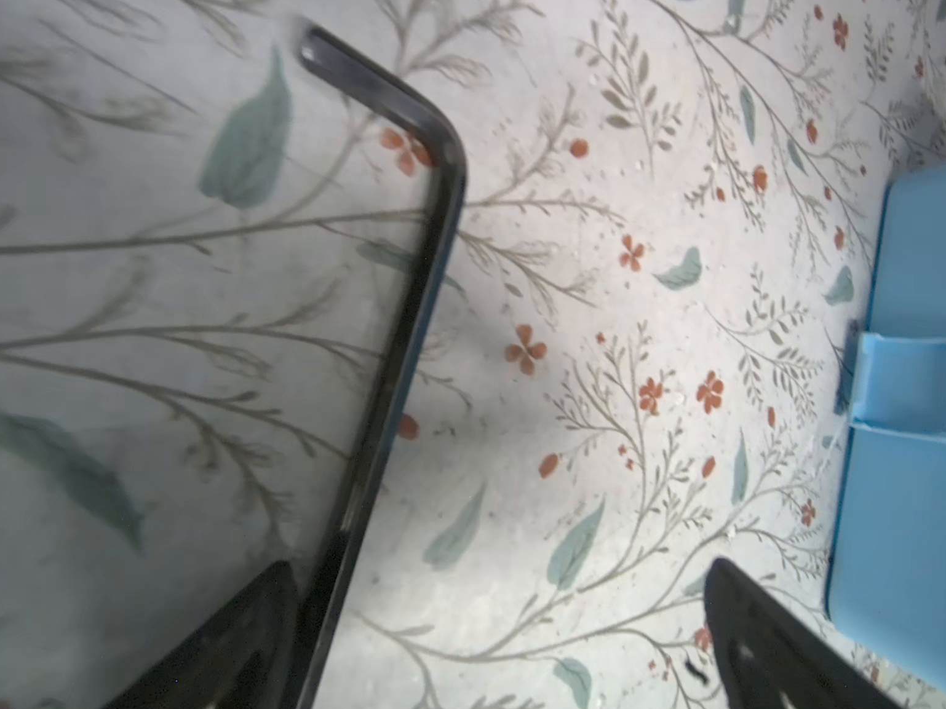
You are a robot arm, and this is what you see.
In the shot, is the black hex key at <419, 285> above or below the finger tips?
Above.
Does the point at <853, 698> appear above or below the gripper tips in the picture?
Below.
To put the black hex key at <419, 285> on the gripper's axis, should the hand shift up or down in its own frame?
Up.
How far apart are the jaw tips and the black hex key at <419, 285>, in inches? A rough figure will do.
Approximately 3 inches.
